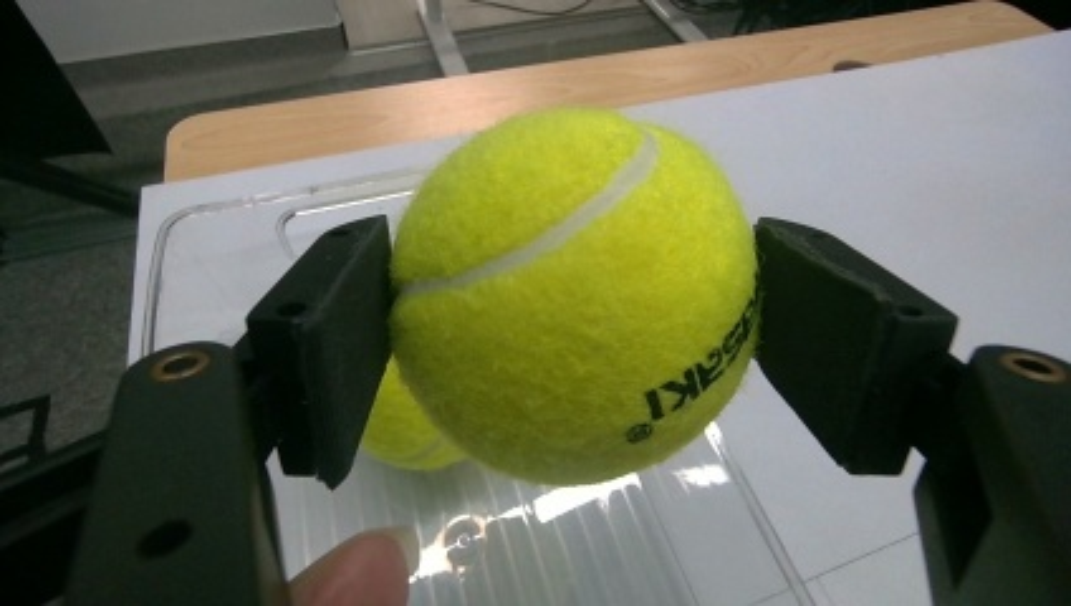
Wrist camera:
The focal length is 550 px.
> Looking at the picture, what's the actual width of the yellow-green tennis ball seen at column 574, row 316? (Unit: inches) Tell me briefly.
Roughly 2.1 in.
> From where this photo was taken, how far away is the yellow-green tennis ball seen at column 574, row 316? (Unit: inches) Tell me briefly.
I'd estimate 2.7 in.
